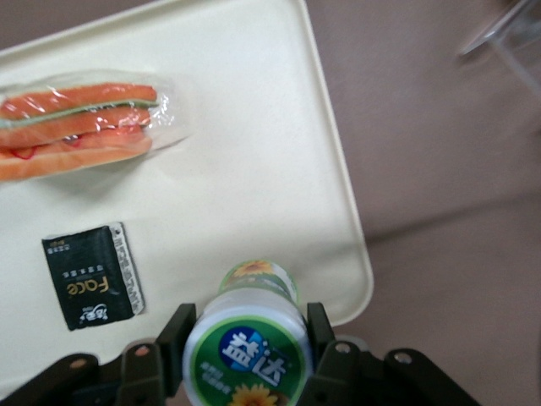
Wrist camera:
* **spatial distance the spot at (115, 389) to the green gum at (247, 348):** 5.7 centimeters
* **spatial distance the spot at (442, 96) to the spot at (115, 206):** 27.1 centimeters
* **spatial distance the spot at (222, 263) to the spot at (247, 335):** 13.8 centimeters
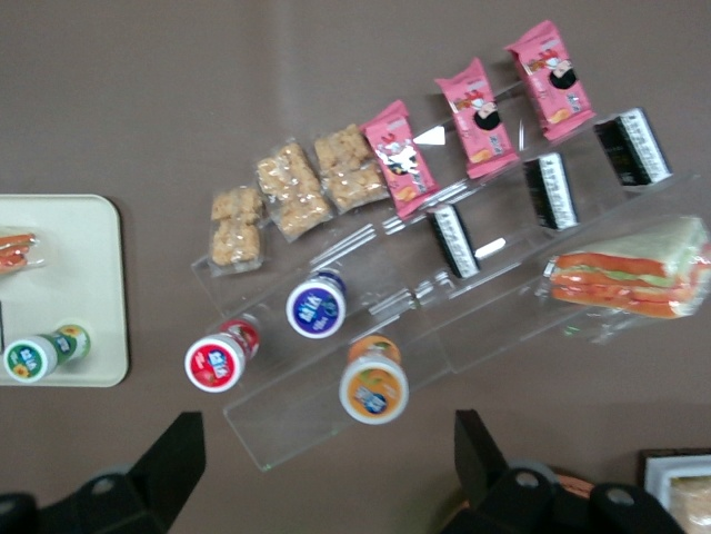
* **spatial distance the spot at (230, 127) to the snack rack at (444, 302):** 36.4 centimeters
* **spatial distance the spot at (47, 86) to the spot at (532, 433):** 80.4 centimeters
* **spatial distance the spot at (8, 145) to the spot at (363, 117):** 48.0 centimeters
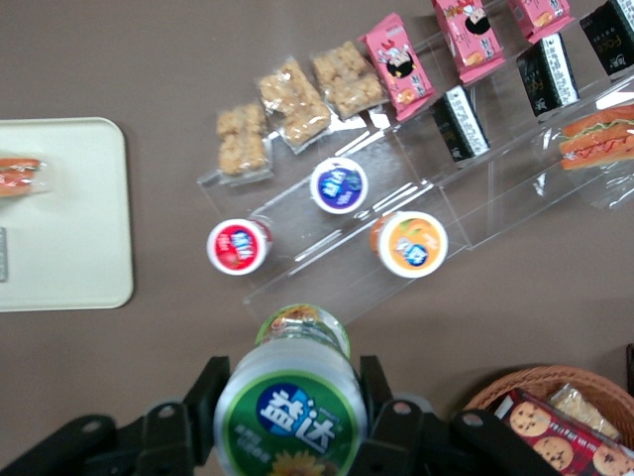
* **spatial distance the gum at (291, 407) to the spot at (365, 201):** 42.9 centimeters
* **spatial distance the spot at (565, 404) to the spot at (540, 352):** 7.1 centimeters
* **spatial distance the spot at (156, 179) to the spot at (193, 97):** 12.7 centimeters
